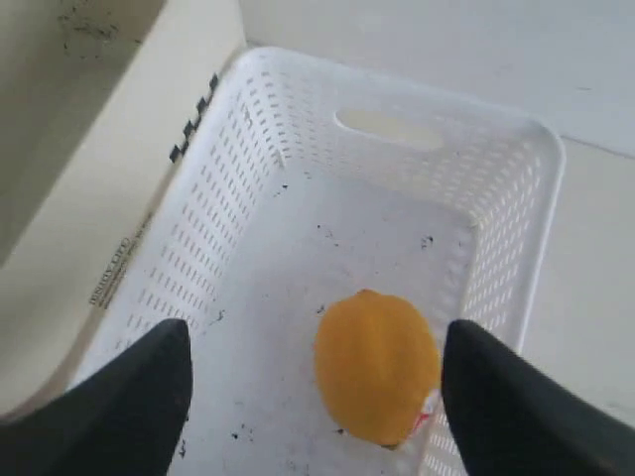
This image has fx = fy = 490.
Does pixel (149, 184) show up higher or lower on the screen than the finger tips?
higher
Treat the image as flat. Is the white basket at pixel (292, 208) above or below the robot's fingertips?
above
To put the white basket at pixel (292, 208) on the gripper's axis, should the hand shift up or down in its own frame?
down
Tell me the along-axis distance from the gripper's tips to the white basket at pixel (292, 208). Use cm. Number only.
17.2
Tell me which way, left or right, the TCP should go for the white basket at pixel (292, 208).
left
